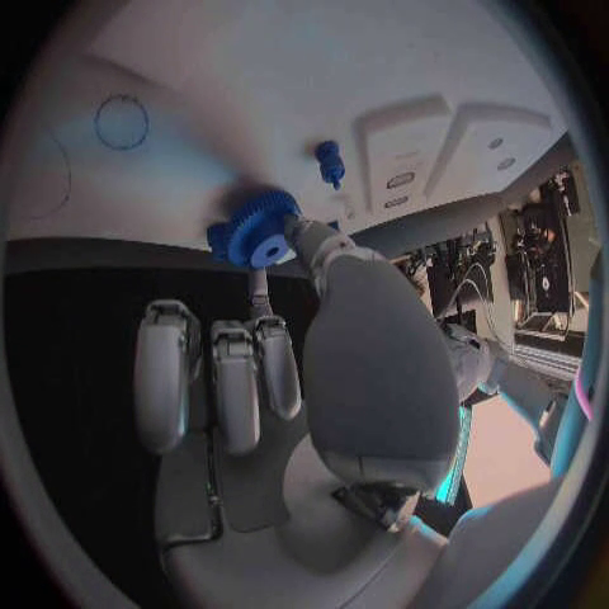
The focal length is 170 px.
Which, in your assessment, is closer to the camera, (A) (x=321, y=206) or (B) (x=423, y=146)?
(B) (x=423, y=146)

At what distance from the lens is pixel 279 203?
4.38 inches

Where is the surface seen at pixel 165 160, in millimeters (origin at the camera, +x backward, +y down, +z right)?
(-58, -57, -66)

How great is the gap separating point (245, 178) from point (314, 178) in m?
0.049

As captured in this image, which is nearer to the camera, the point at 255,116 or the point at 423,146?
the point at 255,116

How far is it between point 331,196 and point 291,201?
4.6cm

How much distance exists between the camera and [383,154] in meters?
0.093

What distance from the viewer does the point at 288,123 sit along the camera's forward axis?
6.6 centimetres

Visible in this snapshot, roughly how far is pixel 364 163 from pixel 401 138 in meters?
0.030

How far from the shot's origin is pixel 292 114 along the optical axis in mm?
61

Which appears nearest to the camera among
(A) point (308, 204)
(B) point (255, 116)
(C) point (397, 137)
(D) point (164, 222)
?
(B) point (255, 116)

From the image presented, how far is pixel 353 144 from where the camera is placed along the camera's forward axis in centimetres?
8.5

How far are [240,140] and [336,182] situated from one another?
0.056 metres

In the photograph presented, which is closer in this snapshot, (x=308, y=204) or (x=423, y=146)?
(x=423, y=146)

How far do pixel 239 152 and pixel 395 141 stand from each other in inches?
3.71

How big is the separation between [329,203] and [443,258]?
860mm

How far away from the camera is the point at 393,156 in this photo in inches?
3.71

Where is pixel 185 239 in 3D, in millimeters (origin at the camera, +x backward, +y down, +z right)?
(-132, -47, -103)

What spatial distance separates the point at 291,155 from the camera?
86mm

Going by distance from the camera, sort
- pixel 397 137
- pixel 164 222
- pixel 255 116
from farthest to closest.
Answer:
pixel 164 222 > pixel 397 137 > pixel 255 116

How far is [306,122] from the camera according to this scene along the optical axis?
0.067 meters

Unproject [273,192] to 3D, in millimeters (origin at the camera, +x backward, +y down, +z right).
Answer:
(-111, -63, -18)

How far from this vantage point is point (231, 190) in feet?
0.330
